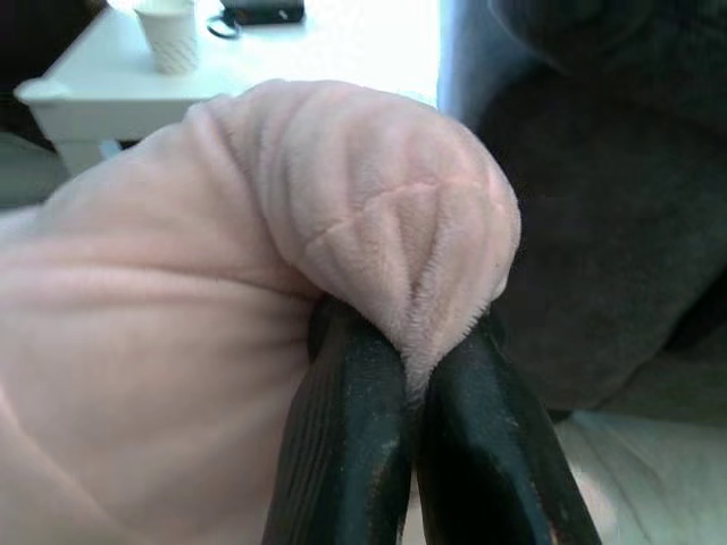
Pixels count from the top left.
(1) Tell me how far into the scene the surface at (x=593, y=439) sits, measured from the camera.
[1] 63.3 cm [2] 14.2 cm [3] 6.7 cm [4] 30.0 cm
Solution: 1
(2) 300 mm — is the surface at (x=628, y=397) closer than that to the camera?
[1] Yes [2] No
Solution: 2
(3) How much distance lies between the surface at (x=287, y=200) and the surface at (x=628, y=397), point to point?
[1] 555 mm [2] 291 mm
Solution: 1
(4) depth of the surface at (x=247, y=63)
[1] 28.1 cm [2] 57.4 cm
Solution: 2
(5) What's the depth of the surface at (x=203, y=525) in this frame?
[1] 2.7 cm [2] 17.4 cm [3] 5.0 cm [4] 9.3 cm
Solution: 4
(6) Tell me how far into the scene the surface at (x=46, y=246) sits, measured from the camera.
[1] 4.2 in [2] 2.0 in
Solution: 1
